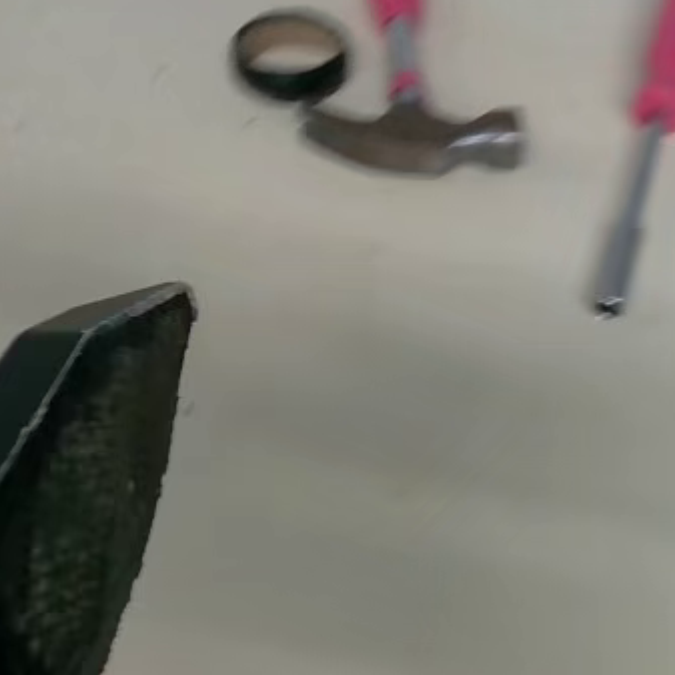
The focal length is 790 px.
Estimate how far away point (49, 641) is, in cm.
6.2
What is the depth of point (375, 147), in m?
0.248
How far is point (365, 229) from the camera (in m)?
0.231
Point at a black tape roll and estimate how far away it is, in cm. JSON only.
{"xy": [285, 29], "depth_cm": 28.8}
